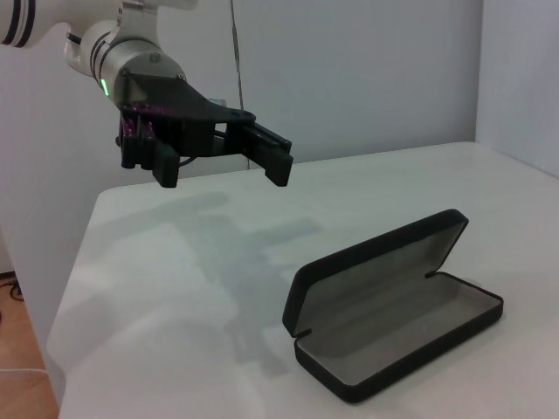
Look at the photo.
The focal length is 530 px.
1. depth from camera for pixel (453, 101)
89.0 cm
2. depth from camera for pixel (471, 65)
86.7 cm
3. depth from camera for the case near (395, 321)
43.3 cm
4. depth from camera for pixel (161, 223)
65.1 cm
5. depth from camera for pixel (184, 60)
74.5 cm
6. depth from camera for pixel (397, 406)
35.4 cm
